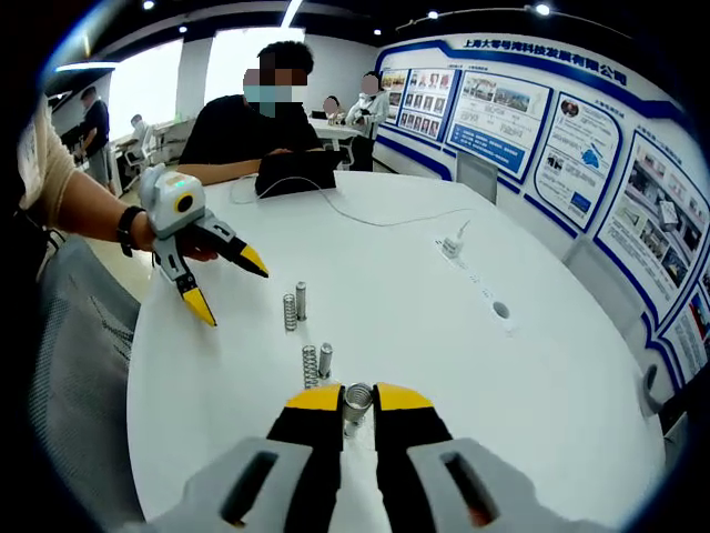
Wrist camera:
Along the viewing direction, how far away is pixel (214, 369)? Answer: 21.4 cm
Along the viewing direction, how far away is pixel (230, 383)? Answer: 20.7 cm
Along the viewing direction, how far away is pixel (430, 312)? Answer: 34.5 cm
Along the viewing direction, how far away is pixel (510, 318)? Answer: 36.8 cm
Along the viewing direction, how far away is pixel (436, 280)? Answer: 40.9 cm
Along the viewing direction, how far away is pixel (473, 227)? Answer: 64.5 cm
